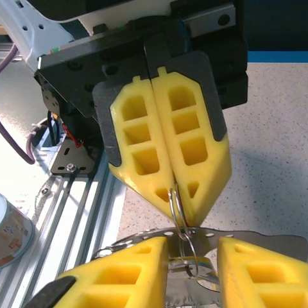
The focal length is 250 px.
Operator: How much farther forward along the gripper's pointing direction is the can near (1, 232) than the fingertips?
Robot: Something like 0.142m.
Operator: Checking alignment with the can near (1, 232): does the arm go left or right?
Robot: For the can near (1, 232), it's left.
